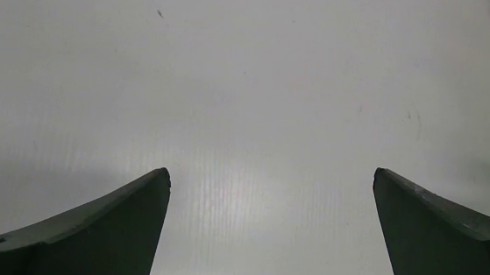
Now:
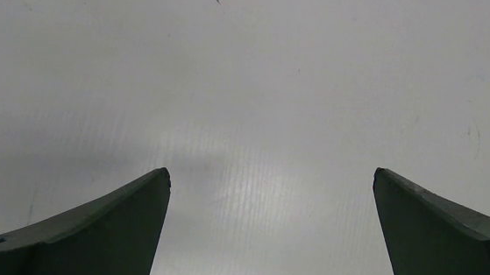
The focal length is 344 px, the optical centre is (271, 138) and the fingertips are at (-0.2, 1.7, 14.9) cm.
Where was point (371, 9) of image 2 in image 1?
[309, 11]
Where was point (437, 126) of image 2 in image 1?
[381, 113]
